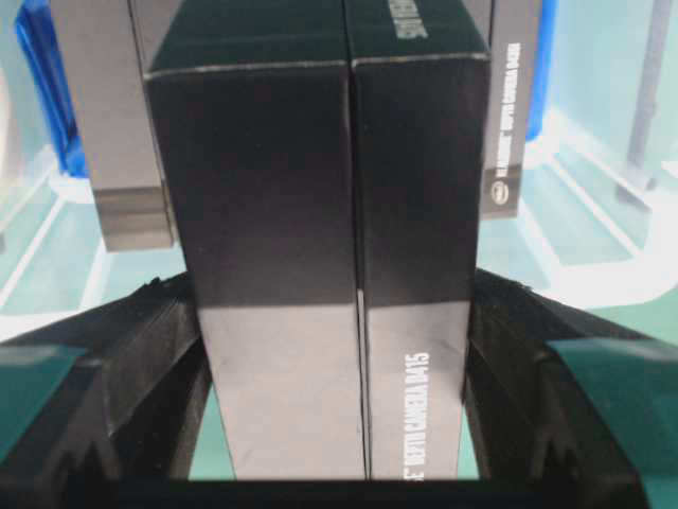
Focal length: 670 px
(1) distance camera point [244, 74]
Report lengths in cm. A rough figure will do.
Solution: 10 cm.
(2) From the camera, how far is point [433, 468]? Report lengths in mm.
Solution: 154 mm.
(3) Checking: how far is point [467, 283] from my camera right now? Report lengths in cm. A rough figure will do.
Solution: 13 cm.
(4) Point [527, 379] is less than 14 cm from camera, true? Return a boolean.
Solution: True
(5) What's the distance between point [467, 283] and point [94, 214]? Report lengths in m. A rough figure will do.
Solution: 0.30 m.
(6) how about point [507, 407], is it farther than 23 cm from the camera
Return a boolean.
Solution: False
